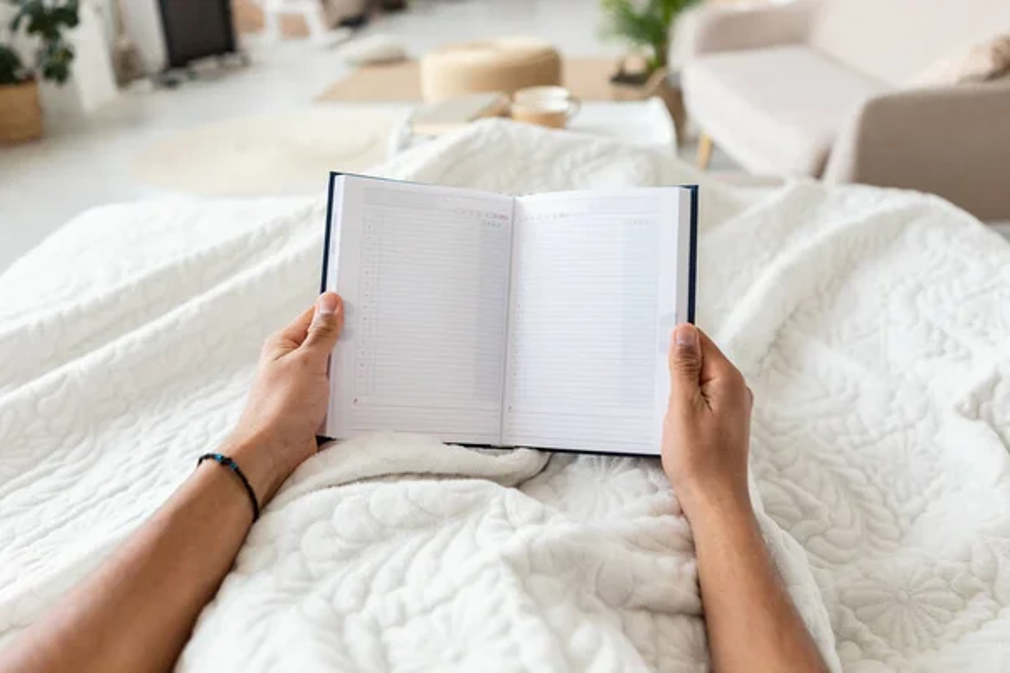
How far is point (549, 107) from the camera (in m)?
2.020
